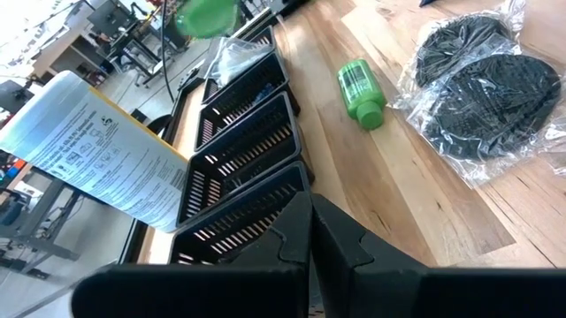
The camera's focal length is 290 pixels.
Prompt: Vertically, in the tool's frame, how far is it from the tool tip's line to the green bottle @ (363, 95) (centimetres)?
Response: up by 2 centimetres

Prompt: In the direction the gripper is pointing, how far off is the green bottle @ (363, 95) (centimetres)?
Response: ~19 centimetres

Prompt: Relative to my fingertips, how far to the side is the green bottle @ (363, 95) (centimetres)?
Response: right by 7 centimetres

